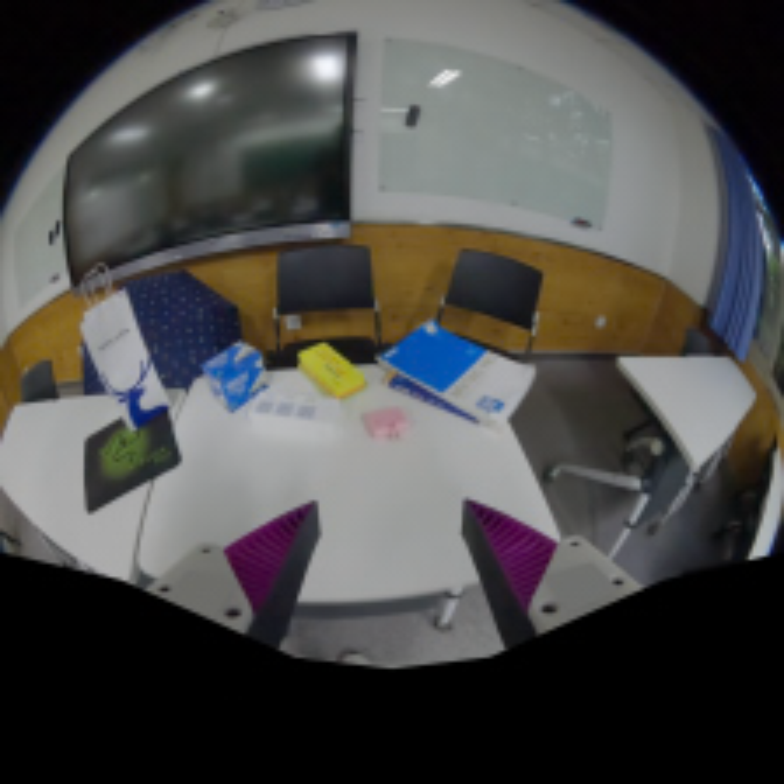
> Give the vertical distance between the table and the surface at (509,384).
Roughly 3.1 centimetres.
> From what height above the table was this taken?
Roughly 43.5 centimetres.
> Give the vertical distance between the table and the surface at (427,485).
Roughly 0.0 centimetres.
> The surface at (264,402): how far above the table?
Roughly 2.5 centimetres.
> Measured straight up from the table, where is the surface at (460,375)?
Roughly 2.3 centimetres.
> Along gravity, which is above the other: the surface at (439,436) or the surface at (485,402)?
The surface at (485,402).
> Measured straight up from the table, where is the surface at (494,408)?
Roughly 3.4 centimetres.
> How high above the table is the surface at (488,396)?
Roughly 2.9 centimetres.
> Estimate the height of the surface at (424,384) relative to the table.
Roughly 2.4 centimetres.
